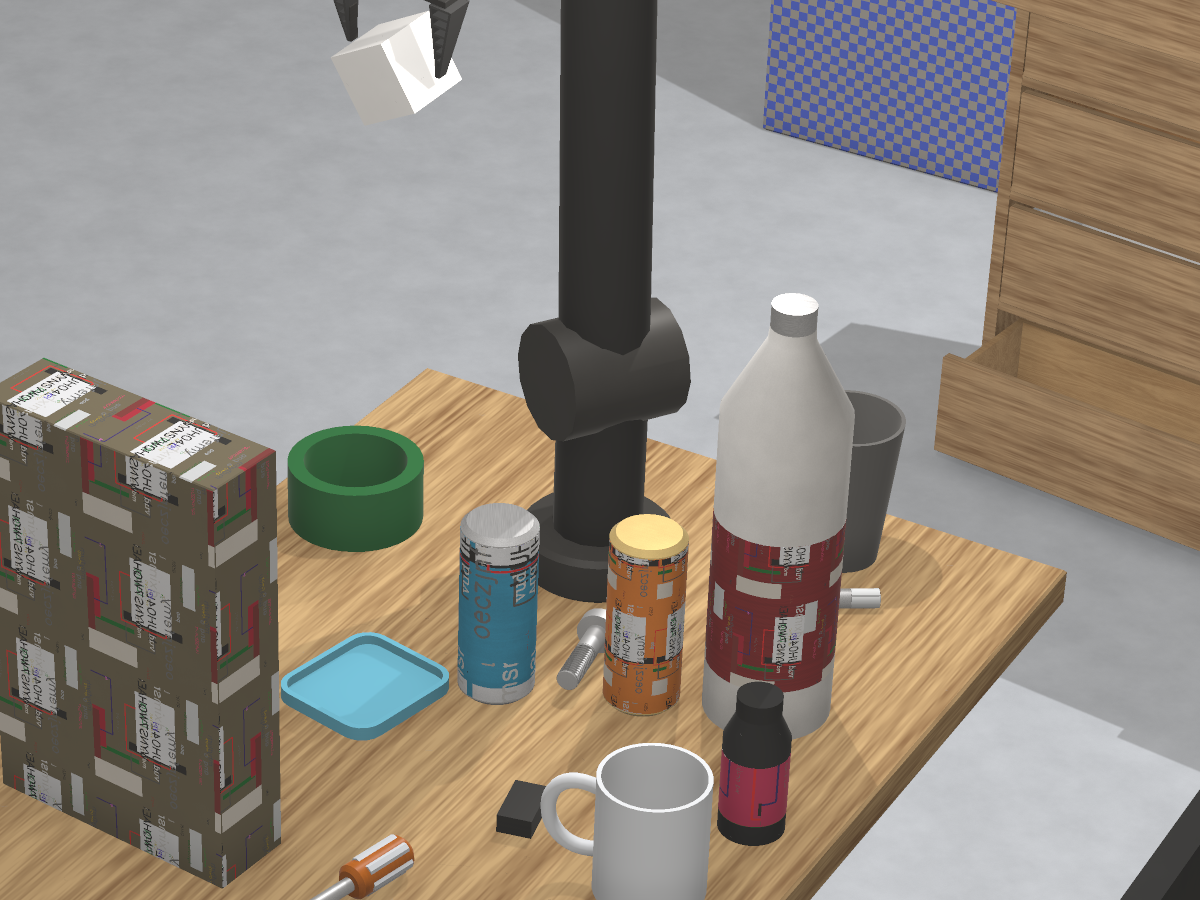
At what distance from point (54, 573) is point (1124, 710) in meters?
1.588

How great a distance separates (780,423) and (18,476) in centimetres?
48.2

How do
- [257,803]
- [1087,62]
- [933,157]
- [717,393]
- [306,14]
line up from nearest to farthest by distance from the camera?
[257,803] → [1087,62] → [717,393] → [933,157] → [306,14]

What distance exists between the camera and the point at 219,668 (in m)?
2.135

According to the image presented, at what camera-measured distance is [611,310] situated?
2.420 meters

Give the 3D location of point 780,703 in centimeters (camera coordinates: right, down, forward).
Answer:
(11.4, 16.1, 223.7)

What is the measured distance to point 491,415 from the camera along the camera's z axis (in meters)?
2.738

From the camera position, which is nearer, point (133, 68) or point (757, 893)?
point (757, 893)

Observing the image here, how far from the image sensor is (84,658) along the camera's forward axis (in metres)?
2.202

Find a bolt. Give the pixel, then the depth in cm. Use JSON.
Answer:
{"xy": [584, 648], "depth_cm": 242.6}

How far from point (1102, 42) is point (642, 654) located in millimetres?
1527

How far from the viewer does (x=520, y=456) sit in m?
2.686

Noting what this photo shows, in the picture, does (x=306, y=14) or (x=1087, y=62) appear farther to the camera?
(x=306, y=14)

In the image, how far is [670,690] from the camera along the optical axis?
239.1cm

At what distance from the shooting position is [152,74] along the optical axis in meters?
4.701

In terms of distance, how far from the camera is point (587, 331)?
7.972ft

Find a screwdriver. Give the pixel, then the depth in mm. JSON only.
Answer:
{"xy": [371, 869], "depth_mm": 2205}

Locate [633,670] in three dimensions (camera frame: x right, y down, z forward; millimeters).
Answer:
(23, 148, 2374)

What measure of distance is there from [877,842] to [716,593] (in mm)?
1016
